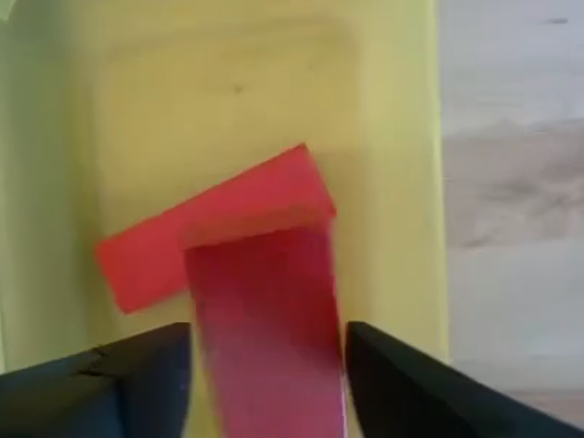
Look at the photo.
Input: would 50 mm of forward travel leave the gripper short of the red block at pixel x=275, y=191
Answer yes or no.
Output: yes
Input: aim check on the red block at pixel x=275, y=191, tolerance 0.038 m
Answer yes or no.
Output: yes
